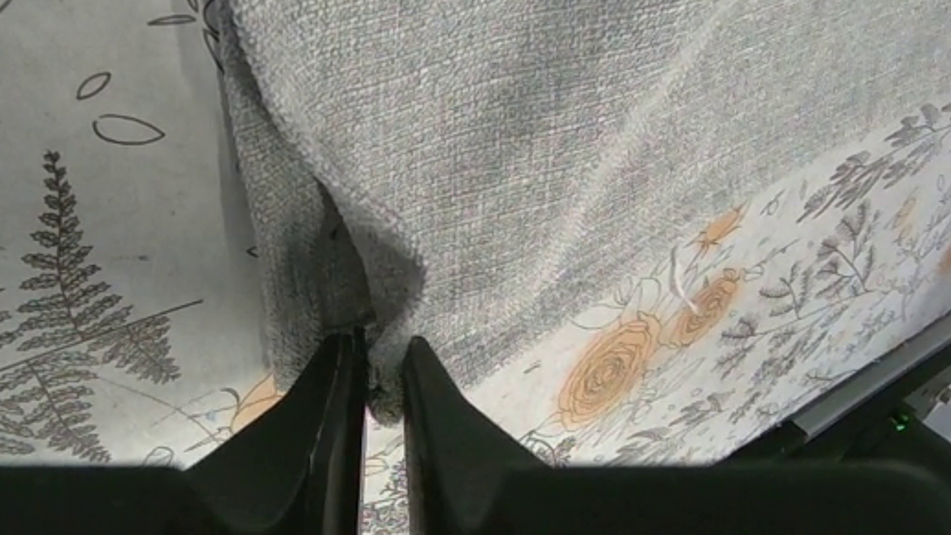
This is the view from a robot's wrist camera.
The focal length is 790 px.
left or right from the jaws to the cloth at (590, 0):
right
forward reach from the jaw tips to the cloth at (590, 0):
1.6 in
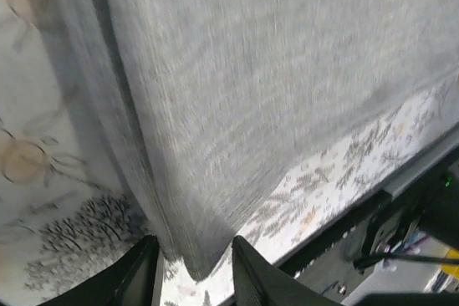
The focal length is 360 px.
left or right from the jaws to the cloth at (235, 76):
right
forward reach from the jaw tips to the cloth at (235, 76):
1.4 in
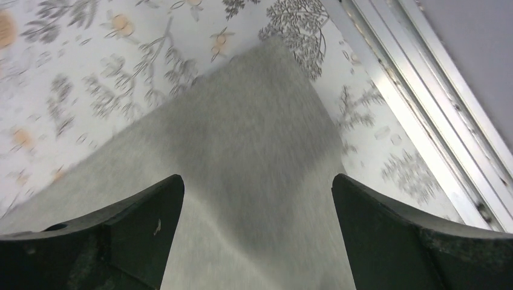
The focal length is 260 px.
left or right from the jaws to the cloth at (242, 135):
left
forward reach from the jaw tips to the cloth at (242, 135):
2.2 in
